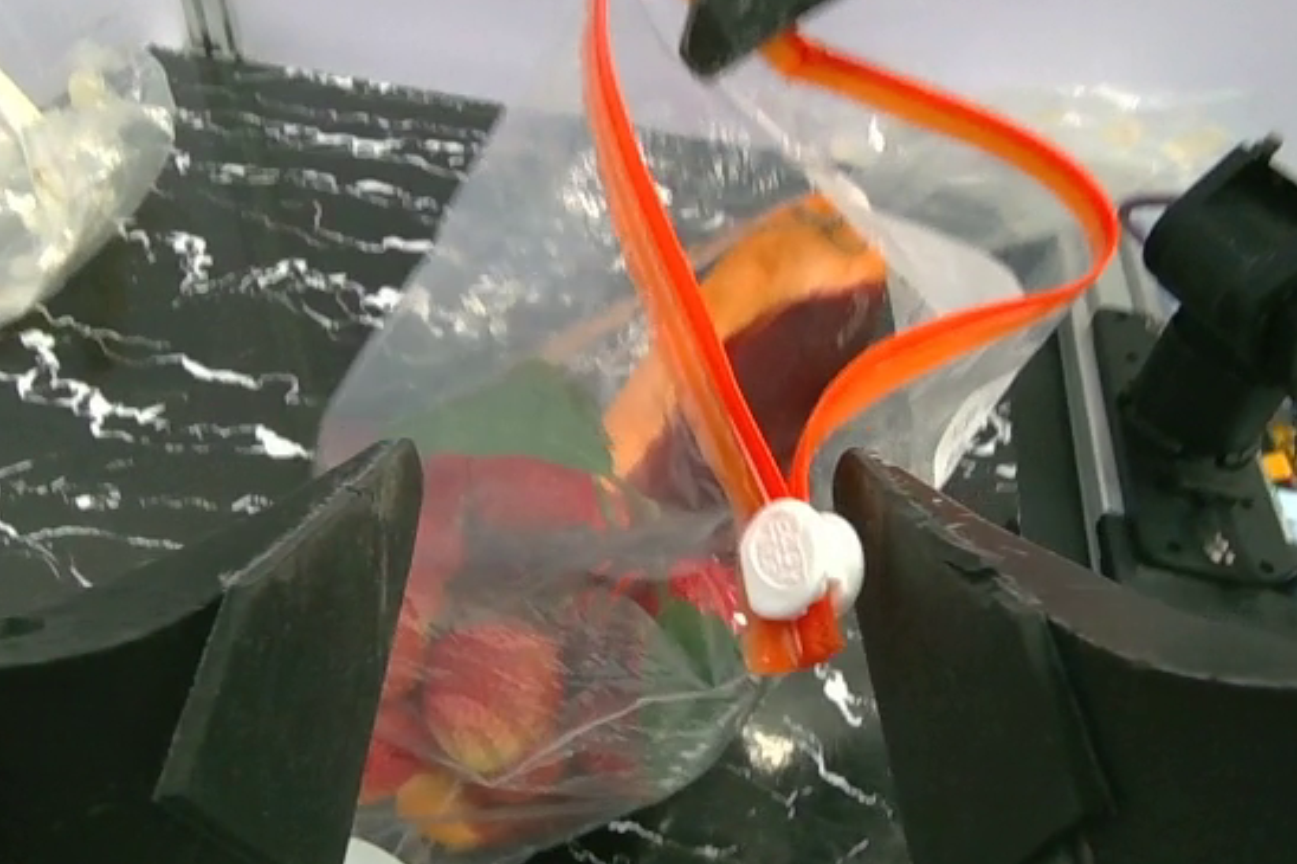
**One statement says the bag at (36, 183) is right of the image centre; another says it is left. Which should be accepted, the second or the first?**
The second.

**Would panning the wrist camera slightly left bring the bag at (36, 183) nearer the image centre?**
Yes.

